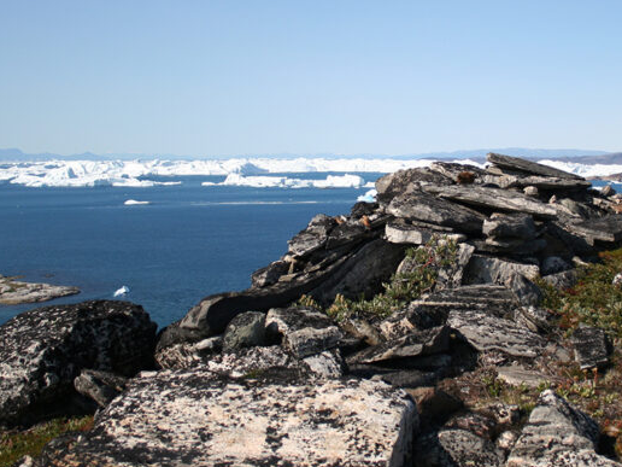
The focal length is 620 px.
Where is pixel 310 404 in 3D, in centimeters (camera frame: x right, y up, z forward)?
(7, -303, 1145)

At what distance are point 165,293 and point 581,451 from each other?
77.2 m

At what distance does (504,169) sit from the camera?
28897 mm

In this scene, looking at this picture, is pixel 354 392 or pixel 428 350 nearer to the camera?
pixel 354 392

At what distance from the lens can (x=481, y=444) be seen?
37.8 feet

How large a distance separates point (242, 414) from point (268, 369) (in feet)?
6.28

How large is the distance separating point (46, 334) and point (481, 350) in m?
11.0

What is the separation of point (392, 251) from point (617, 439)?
444 inches

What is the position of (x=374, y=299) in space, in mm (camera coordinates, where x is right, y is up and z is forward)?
(2144, -2151, 20244)

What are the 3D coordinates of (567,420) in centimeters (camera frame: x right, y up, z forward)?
(497, -364, 1158)

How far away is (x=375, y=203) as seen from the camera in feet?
91.7

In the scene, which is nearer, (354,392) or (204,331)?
(354,392)

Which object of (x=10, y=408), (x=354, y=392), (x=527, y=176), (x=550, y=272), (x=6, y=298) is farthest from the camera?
(x=6, y=298)

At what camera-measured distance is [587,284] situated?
20.4 metres

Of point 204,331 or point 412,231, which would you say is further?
point 412,231

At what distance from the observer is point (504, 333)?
660 inches

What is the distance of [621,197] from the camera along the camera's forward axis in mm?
32948

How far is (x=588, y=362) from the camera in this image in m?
14.9

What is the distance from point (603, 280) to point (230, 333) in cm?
1279

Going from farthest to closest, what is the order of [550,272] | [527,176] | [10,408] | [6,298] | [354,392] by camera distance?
[6,298] > [527,176] > [550,272] > [10,408] > [354,392]

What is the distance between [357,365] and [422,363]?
1701 millimetres

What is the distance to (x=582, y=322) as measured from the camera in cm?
1757

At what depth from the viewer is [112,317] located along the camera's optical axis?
1756 cm
